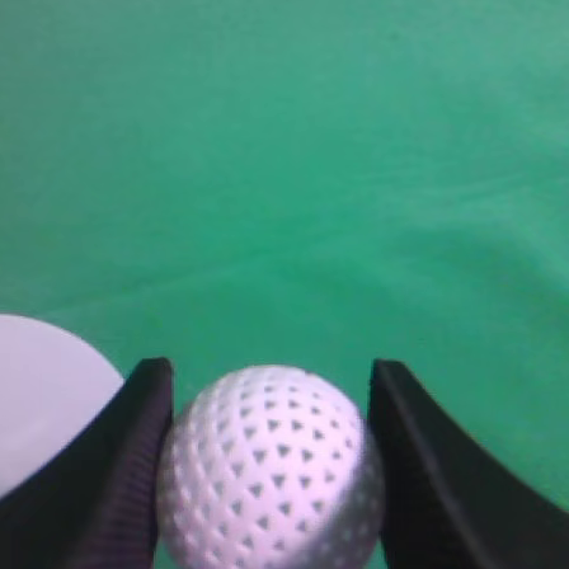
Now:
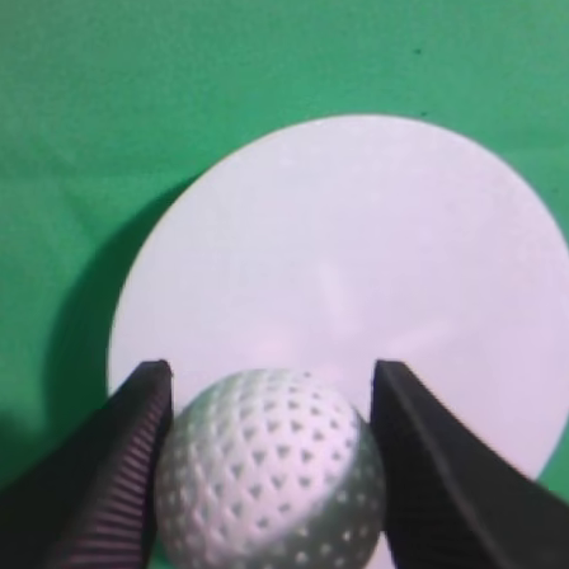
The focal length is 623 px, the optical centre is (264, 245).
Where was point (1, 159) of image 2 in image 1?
out of view
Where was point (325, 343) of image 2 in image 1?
out of view
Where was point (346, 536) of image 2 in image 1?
moved
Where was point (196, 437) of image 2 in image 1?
moved
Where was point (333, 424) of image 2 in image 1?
moved
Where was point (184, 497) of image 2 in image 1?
moved
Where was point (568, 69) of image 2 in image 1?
[72, 257]
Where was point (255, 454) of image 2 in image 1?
moved
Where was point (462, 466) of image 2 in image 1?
on the gripper
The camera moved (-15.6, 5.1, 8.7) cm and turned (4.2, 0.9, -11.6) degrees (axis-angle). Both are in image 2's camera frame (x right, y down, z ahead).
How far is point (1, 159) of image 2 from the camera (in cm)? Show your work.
In image 1: out of view, so can't triangulate
Depth ≈ 16.1 cm
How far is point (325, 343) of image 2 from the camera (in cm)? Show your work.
In image 1: out of view, so can't triangulate
Depth ≈ 15.8 cm
